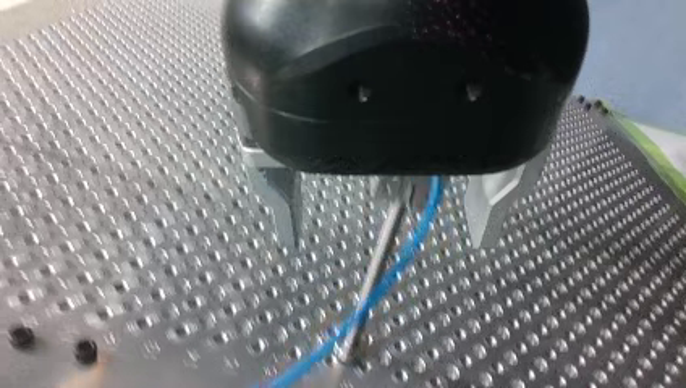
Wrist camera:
Q1. Say the depth of the thin metal post at column 374, row 275. Report lengths in inches.
A1. 9.5

Q2. Could you figure out which of point column 615, row 92 and point column 146, row 89 is farther away?
A2. point column 615, row 92

Q3. Say the depth of point column 128, row 54. Report lengths in inches.
A3. 21.0

Q4. If I drew a straight line from the thin metal post at column 374, row 275 to point column 65, row 152, how long would it be (inches)?
A4. 10.3

